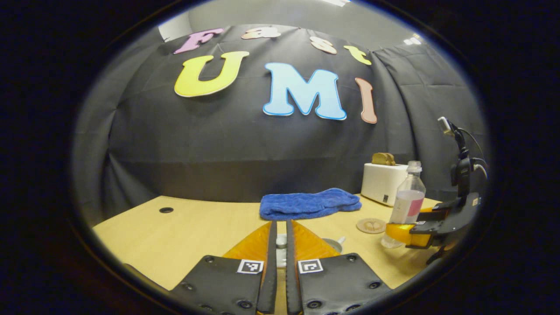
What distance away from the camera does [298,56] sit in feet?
1.79

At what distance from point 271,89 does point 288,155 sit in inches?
13.22

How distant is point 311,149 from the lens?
1.864 feet

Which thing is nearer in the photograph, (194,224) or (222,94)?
(194,224)

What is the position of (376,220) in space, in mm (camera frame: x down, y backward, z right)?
(202, -310, 294)

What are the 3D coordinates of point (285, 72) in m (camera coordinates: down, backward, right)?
(-0.479, -0.537, 0.029)

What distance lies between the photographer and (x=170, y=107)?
432mm

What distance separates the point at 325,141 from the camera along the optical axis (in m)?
0.58

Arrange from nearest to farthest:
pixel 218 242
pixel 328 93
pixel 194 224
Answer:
pixel 218 242 → pixel 194 224 → pixel 328 93

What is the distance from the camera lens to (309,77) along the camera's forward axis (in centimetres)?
55.6

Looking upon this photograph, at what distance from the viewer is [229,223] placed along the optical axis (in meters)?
0.35

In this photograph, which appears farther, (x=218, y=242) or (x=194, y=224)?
(x=194, y=224)

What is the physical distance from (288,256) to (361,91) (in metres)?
0.86

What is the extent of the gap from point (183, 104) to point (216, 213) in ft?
1.70

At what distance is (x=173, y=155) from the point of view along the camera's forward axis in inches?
18.04

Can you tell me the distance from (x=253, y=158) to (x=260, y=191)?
0.509ft

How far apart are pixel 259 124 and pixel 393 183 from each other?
0.57 m

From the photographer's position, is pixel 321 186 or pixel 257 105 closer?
pixel 257 105

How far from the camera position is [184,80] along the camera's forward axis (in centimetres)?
42.1

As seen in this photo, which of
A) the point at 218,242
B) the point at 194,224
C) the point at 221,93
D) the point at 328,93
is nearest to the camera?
the point at 218,242

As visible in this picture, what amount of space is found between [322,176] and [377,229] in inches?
14.11

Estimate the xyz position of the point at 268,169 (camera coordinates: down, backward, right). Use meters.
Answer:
(0.034, -0.544, -0.041)

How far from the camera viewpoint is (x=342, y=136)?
1.927 feet
